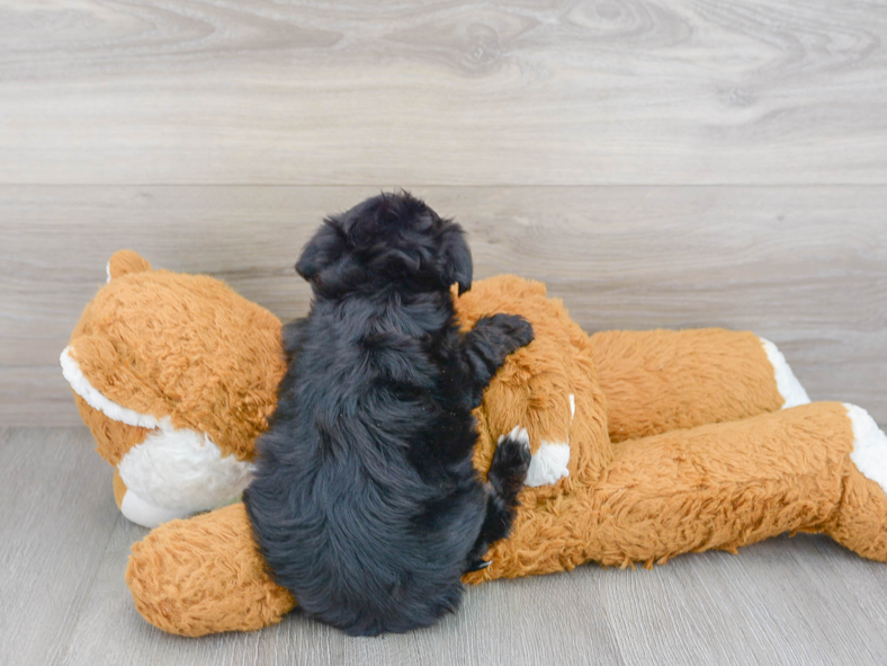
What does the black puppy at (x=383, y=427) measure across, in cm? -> 15.3
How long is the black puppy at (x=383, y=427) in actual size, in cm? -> 26.4
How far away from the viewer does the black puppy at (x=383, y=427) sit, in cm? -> 61.2
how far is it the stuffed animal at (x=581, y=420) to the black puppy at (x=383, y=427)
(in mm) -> 146
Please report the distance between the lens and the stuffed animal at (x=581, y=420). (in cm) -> 68.1
